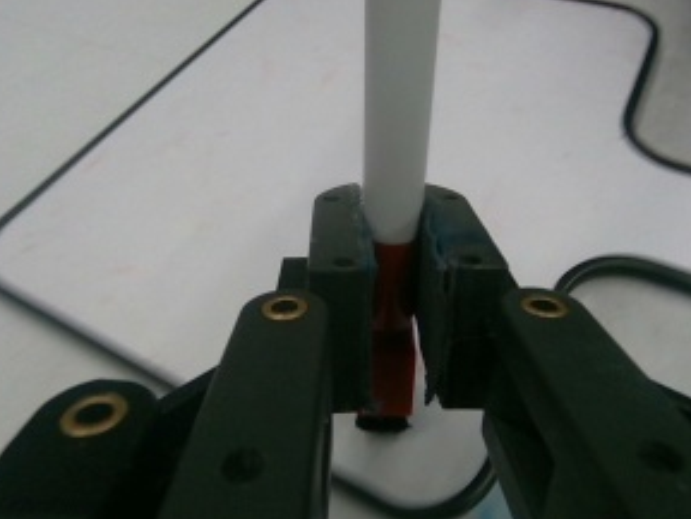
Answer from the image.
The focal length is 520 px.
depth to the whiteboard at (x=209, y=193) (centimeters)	16.4
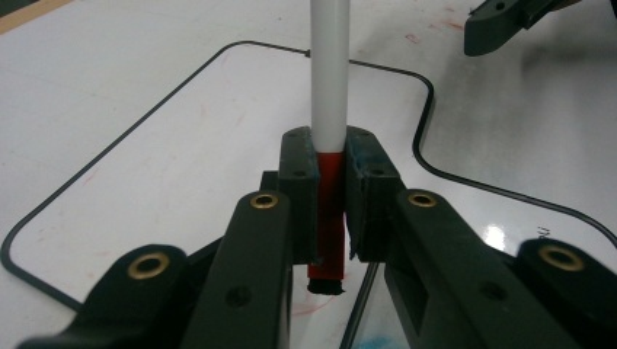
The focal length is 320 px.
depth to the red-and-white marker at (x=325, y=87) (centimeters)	8.3
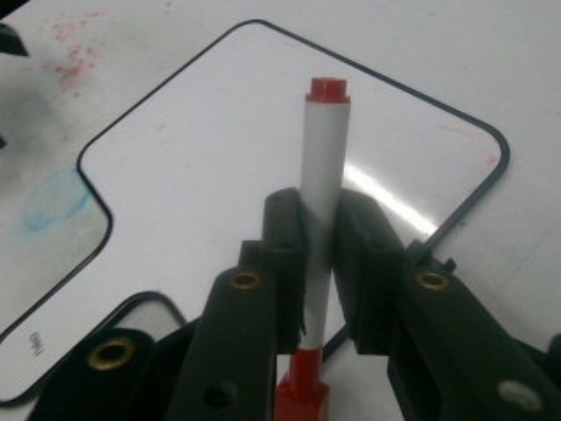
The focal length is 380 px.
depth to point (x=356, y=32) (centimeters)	23.6
